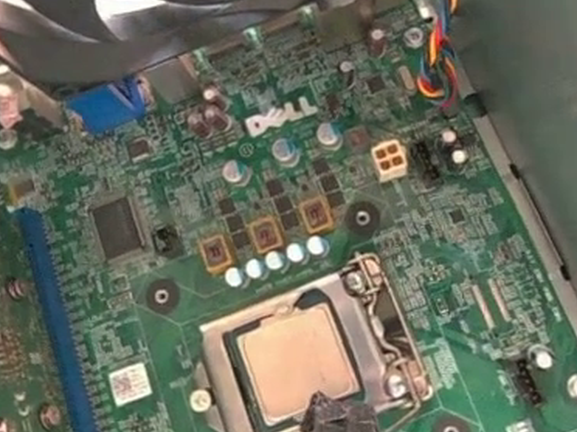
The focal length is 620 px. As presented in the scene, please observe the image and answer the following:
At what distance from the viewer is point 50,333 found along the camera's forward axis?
214 mm

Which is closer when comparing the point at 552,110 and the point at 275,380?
the point at 552,110

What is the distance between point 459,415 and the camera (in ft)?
0.668

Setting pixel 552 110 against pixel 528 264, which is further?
pixel 528 264

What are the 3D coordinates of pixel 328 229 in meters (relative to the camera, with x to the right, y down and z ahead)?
(0.014, 0.005, 0.216)

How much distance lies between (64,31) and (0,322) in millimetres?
90

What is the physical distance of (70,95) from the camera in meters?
0.181

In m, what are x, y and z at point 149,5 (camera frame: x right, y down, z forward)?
(-0.039, -0.060, 0.171)

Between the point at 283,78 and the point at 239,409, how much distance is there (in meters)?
0.120

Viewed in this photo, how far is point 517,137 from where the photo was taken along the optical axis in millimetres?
210

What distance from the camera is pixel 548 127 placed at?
0.597 feet

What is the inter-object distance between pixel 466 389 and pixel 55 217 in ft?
0.526

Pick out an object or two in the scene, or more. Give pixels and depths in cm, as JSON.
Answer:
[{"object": "cpu", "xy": [297, 369], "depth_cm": 20.6}]

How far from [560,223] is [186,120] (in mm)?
140

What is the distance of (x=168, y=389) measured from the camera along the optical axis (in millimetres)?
217

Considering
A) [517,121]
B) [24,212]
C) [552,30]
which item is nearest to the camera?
[552,30]

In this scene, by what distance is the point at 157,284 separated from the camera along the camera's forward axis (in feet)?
0.736

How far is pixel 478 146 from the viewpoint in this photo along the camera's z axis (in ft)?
0.718
